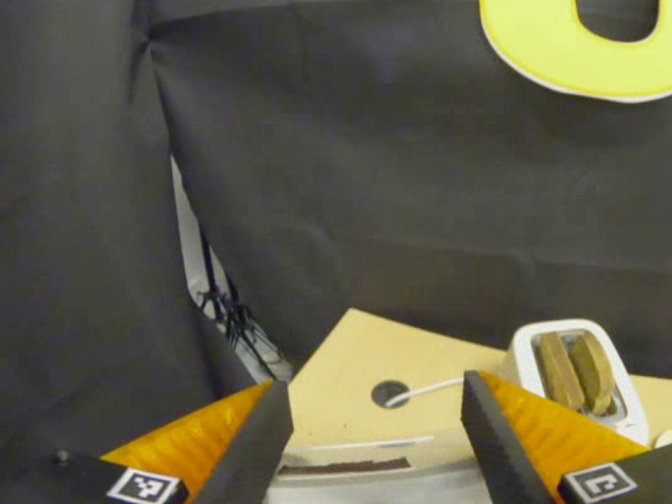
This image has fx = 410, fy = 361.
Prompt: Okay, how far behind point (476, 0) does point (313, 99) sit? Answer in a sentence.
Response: The depth offset of point (313, 99) relative to point (476, 0) is 17.1 centimetres.

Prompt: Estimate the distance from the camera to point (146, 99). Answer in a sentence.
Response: The depth of point (146, 99) is 59.9 centimetres.

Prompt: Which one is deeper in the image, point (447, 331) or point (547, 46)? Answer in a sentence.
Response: Ranking point (547, 46) and point (447, 331) by depth, the farther comes out as point (447, 331).

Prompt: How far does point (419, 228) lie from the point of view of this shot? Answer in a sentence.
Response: The distance between the camera and point (419, 228) comes out to 61.1 centimetres.

